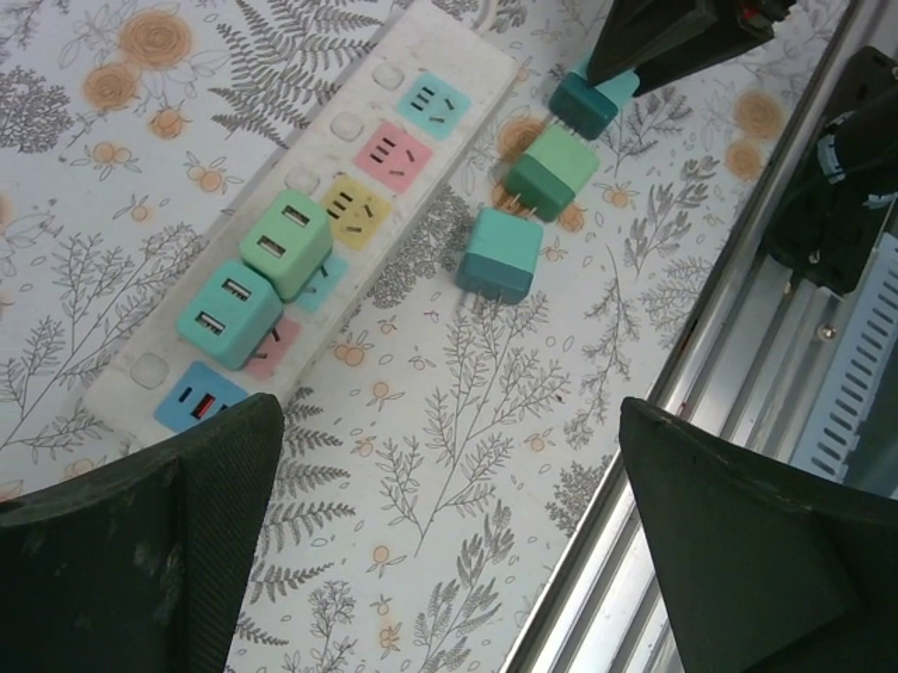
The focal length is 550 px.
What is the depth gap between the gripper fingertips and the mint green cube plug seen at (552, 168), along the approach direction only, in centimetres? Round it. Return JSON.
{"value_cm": 21}
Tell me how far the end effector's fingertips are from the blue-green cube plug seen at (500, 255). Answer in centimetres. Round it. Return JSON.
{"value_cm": 18}
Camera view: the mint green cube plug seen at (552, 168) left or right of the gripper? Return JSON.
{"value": "right"}
